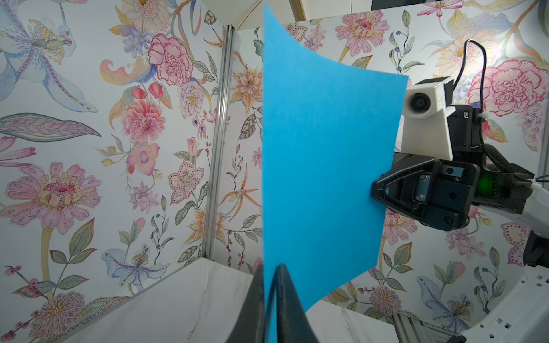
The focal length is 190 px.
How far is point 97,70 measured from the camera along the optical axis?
1.487ft

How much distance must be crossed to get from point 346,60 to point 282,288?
0.786 meters

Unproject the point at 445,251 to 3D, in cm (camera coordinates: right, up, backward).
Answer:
(52.5, -23.8, -58.0)

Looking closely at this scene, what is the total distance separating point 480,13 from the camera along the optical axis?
0.562 metres

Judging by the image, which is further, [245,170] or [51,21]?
[245,170]

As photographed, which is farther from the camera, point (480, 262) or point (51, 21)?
point (480, 262)

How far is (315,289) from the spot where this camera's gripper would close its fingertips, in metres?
0.080

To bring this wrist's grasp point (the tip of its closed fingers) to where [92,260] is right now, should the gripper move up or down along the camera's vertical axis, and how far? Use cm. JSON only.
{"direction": "down", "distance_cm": 17.3}

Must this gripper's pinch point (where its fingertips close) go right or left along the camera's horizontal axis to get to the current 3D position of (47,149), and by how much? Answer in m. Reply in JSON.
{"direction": "left", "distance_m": 0.462}

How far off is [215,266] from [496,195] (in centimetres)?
78.6

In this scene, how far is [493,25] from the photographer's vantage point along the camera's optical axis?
0.551 meters

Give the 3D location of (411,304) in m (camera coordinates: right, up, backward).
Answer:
(0.440, -0.407, -0.607)

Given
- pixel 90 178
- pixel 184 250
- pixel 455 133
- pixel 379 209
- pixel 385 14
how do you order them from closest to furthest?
pixel 379 209
pixel 455 133
pixel 90 178
pixel 385 14
pixel 184 250

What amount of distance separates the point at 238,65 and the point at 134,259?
78.5cm

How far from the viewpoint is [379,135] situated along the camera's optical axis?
0.174 meters

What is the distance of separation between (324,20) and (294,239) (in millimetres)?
843

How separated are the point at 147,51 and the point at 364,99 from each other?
645 mm

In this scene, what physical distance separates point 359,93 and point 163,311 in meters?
0.658

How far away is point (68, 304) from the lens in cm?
45.2

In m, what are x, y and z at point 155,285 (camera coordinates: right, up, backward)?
(-0.368, -0.353, -0.610)

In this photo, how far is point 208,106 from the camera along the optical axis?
797mm

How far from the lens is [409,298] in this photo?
609 mm

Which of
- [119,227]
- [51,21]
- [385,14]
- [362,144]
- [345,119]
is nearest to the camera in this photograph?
[345,119]

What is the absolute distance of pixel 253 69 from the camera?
2.715 feet

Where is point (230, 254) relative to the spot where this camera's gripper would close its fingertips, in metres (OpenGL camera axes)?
(-0.182, -0.310, -0.750)

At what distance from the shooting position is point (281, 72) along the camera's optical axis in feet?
0.278

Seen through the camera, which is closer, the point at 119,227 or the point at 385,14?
the point at 119,227
